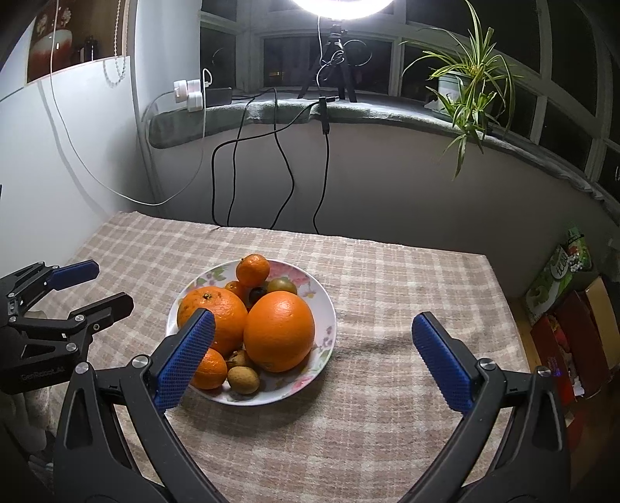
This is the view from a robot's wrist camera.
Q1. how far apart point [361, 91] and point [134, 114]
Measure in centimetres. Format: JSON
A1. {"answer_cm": 98.4}

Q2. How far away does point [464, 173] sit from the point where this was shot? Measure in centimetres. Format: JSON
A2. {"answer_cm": 39.2}

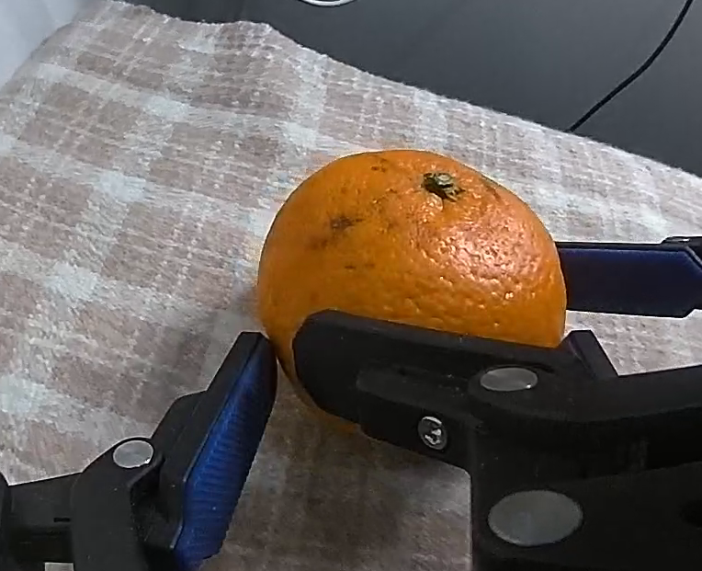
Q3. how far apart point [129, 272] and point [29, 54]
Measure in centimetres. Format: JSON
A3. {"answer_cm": 11.9}

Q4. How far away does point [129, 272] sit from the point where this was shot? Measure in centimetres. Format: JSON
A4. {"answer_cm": 15.4}

